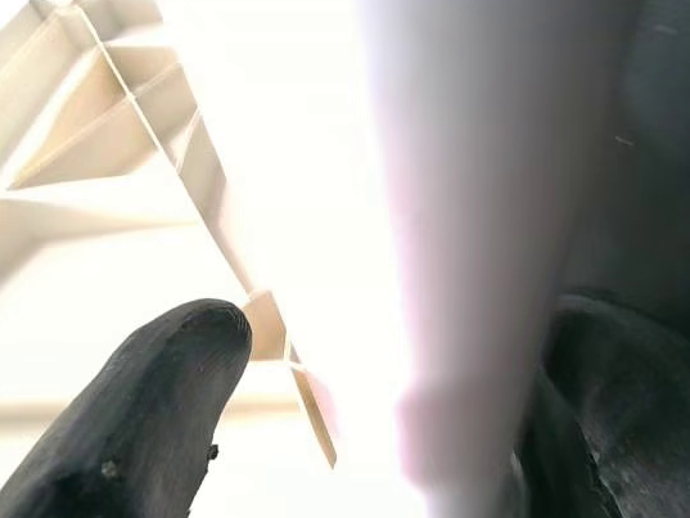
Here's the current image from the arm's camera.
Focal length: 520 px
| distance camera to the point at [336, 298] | 2.7 in. |
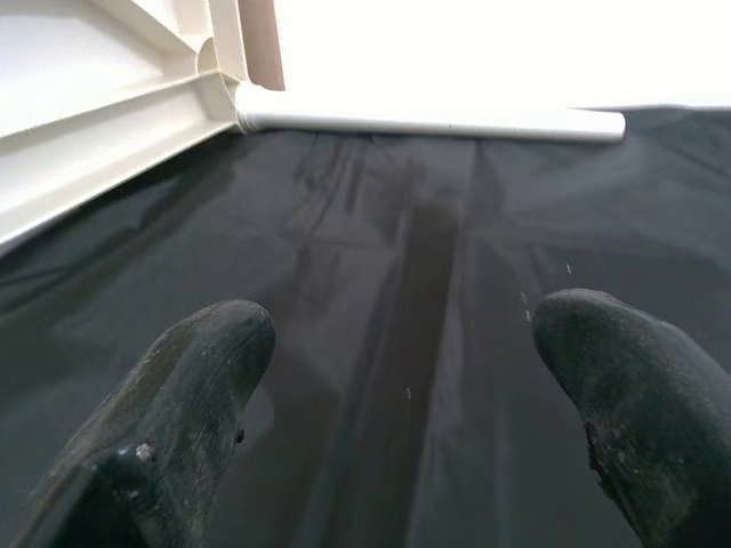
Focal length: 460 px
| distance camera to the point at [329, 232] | 11.9 in. |
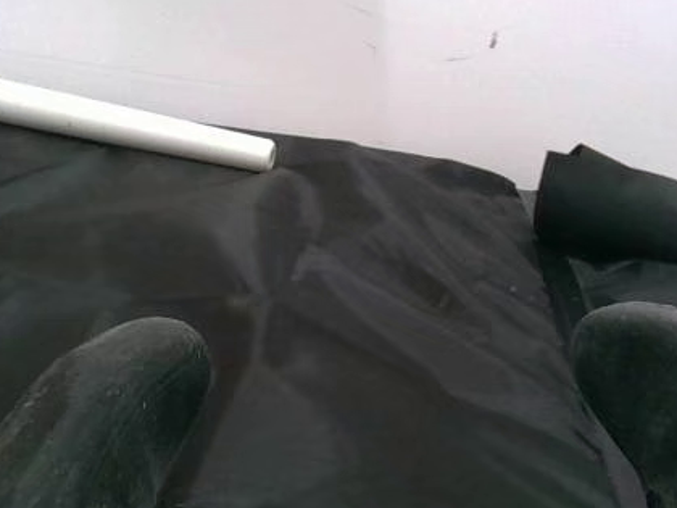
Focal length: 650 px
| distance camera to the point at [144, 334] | 3.5 in. |
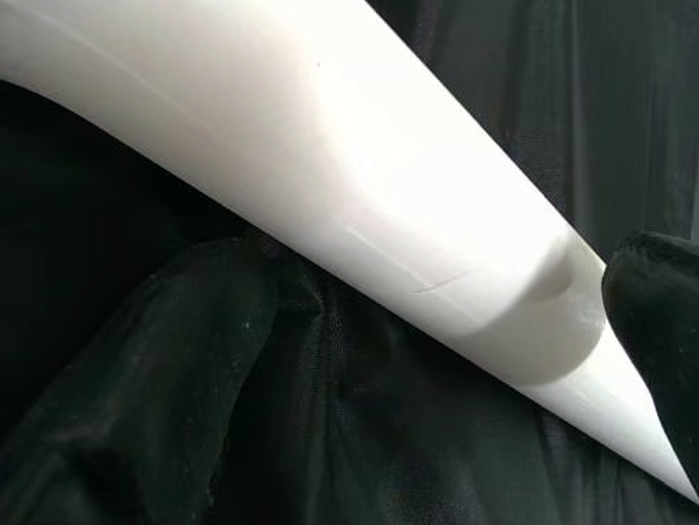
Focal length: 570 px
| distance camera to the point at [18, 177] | 3.2 in. |
